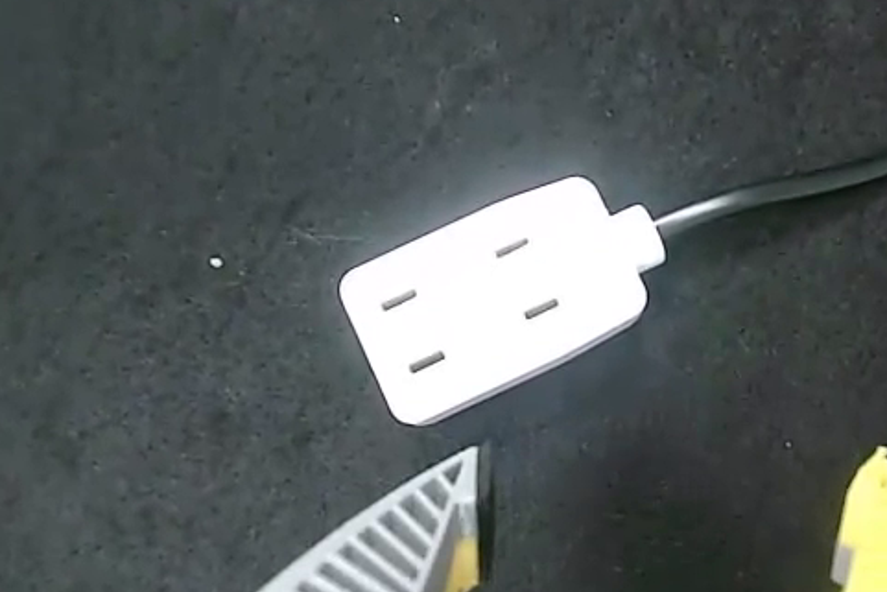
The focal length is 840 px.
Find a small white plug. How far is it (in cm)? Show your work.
Pixel: (498, 296)
Edge pixels: (368, 357), (654, 224)
Span in the image = sqrt((654 - 368)^2 + (357 - 224)^2) = 315 px
Real span ≈ 5.7 cm
Depth = focal length * real span / span in the image = 840 * 5.7 / 315 = 15.2 cm
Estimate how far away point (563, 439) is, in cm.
16.1
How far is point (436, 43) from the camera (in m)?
0.167
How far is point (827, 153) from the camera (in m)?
0.165
